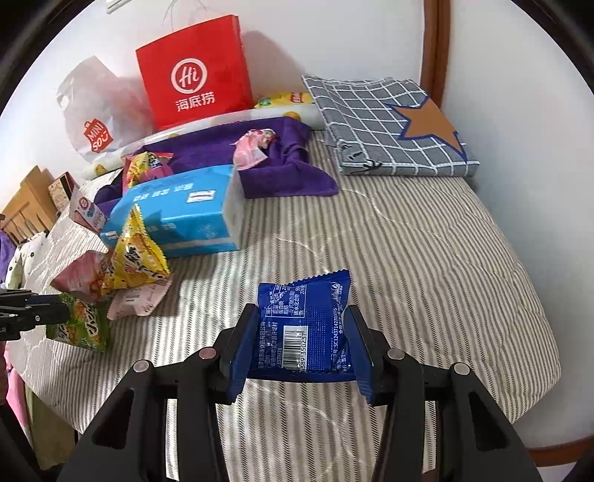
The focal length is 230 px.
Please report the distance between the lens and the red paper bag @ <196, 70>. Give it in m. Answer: about 0.32 m
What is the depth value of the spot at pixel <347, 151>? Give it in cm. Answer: about 27 cm
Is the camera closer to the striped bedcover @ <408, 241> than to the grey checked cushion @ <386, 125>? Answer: yes
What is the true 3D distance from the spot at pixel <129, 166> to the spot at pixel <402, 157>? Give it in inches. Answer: about 16 in
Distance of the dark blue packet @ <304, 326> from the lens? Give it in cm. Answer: about 11 cm
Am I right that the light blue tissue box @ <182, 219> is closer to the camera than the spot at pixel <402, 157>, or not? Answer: yes
